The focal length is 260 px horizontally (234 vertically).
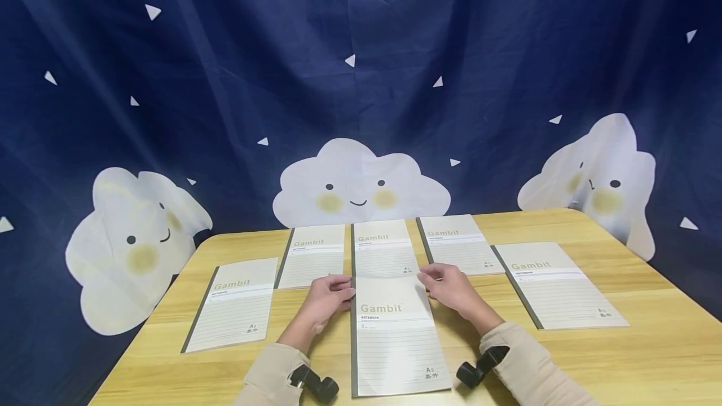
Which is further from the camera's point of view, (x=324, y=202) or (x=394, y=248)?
(x=324, y=202)

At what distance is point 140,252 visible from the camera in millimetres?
522

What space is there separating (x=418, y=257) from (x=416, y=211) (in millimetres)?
155

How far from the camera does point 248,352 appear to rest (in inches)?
17.50

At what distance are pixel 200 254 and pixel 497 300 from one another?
0.680m

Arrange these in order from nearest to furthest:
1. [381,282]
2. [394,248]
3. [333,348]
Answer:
[333,348] < [381,282] < [394,248]

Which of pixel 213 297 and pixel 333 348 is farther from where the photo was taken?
pixel 213 297

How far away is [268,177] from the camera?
0.638 meters

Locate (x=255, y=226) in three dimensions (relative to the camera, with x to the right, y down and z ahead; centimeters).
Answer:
(-29.4, 7.3, 71.9)

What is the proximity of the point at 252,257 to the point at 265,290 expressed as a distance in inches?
4.60

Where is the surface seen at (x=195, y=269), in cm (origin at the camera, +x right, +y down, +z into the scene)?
(-39.3, 17.3, 61.7)

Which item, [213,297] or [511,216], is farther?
[511,216]

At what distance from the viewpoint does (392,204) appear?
686 millimetres

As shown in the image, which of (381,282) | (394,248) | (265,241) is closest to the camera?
(381,282)

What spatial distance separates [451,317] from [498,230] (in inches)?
10.98

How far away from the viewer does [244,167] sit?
2.014 ft

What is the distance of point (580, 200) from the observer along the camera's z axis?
720 mm

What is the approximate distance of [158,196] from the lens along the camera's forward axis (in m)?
0.606

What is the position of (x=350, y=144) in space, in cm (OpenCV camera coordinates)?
(-2.9, -14.3, 58.7)

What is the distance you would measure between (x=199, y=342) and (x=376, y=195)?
480 mm

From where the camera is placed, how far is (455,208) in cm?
69.5

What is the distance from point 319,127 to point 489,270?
19.07 inches

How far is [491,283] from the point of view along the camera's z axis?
52.1 centimetres
